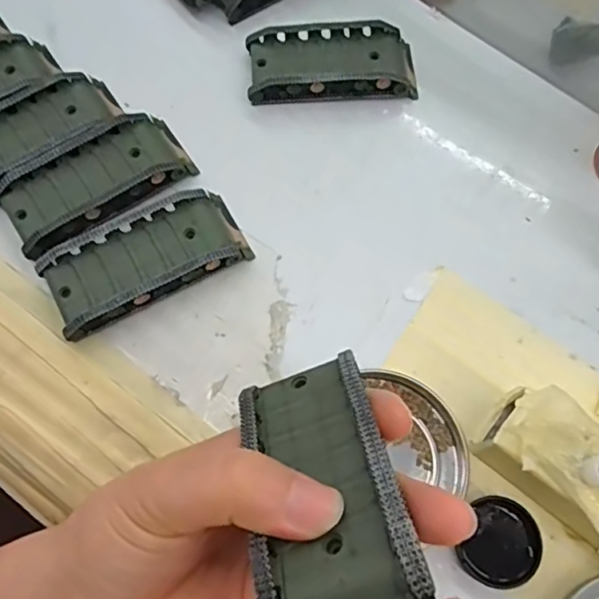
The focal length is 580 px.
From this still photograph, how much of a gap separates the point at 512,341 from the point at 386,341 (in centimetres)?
6.2

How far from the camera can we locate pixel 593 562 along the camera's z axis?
0.247 meters

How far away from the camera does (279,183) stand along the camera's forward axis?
32.1 cm

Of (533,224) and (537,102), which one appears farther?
(537,102)

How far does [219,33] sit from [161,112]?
2.63 inches

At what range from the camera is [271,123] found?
0.335 m

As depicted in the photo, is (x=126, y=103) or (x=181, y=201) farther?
(x=126, y=103)

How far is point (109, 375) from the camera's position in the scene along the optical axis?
27.6 centimetres

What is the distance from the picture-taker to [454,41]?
36.1 cm

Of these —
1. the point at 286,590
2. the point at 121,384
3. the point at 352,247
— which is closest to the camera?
the point at 286,590

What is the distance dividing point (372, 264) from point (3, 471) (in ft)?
0.659

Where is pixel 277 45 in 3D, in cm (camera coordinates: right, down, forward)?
(-1.3, -14.9, 34.1)

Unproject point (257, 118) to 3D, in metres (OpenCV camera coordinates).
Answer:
(-0.024, -0.105, 0.335)

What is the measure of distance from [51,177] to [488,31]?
275mm

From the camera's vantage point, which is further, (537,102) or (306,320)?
(537,102)

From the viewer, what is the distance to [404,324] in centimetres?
29.0

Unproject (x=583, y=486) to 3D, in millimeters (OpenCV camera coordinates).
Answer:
(113, 75, 231)

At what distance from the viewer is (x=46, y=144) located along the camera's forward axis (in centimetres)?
30.3

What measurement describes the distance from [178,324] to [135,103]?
0.463ft

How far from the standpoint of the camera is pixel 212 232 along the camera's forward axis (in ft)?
0.962

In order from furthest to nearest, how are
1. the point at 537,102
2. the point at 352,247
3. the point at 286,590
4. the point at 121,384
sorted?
the point at 537,102 → the point at 352,247 → the point at 121,384 → the point at 286,590

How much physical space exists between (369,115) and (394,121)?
0.015m

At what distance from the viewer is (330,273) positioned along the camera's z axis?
30.0 cm
